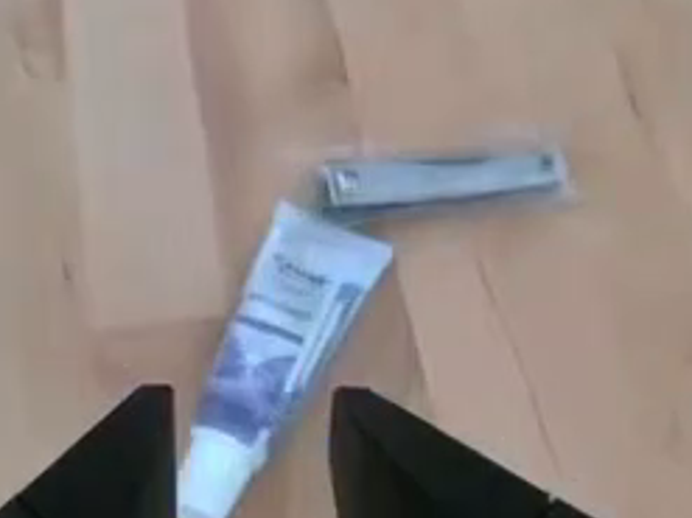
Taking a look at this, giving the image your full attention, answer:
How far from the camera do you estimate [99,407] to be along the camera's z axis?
240 mm

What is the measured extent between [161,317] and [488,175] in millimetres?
109

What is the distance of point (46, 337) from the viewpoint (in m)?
0.246

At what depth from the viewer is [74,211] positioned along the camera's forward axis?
0.265 meters

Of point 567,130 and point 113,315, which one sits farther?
point 567,130

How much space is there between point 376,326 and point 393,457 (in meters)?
0.183

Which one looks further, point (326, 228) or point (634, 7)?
point (634, 7)

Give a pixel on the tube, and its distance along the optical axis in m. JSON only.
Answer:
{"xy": [273, 337], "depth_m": 0.245}

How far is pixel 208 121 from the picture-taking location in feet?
0.945

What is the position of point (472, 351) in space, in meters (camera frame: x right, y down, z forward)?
(0.035, 0.027, 0.270)

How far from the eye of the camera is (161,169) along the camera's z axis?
277mm

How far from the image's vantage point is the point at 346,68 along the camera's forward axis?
307 millimetres

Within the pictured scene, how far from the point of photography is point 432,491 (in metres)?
0.078

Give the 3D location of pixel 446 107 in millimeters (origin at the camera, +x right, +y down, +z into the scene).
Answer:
(31, -49, 308)

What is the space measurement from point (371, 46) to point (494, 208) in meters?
0.070

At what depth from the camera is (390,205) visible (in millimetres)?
277

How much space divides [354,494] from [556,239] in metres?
0.209
